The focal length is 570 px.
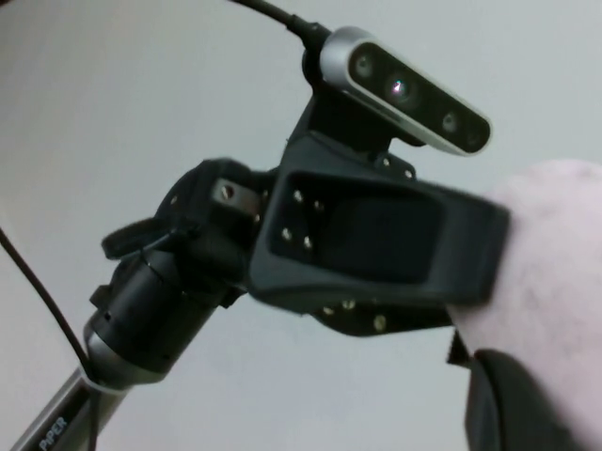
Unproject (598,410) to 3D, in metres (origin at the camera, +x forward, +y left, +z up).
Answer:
(0.095, -0.049, -0.028)

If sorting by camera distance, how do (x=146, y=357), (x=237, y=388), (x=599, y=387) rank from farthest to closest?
(x=237, y=388) > (x=146, y=357) > (x=599, y=387)

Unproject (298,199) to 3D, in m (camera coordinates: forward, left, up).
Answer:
(0.162, 0.000, 0.011)

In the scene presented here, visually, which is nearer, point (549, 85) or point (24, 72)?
point (549, 85)

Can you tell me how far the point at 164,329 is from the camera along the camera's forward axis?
29.8cm

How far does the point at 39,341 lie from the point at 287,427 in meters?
0.350

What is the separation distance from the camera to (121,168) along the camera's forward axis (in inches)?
27.96

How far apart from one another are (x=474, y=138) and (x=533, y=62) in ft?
1.209

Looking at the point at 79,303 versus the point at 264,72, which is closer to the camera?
the point at 264,72

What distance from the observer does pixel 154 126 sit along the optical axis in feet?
2.277

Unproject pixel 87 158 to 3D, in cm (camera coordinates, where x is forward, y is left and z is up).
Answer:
(73.1, 27.0, 10.2)

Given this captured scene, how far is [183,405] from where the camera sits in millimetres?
700

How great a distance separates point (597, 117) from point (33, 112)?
67.6 cm

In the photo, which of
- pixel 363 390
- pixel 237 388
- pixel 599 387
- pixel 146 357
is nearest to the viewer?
pixel 599 387

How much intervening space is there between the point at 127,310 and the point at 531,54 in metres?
0.461

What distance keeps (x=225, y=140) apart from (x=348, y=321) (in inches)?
19.00

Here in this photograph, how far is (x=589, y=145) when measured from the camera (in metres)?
0.546

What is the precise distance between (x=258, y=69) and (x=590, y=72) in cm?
33.9

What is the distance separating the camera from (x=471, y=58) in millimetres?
567

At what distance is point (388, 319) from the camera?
0.687 feet

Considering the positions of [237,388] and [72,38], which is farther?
[72,38]

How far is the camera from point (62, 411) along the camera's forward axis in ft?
1.037

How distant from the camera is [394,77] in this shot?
0.726ft
